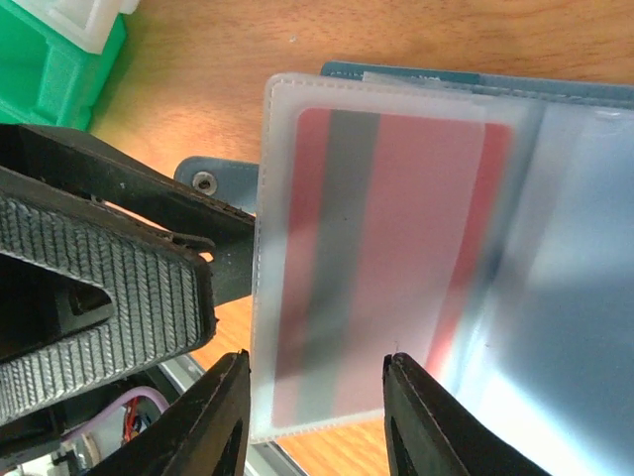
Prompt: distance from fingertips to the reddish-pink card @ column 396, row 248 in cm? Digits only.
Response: 3.6

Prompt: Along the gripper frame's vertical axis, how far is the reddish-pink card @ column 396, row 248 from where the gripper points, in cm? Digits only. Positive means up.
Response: 2.9

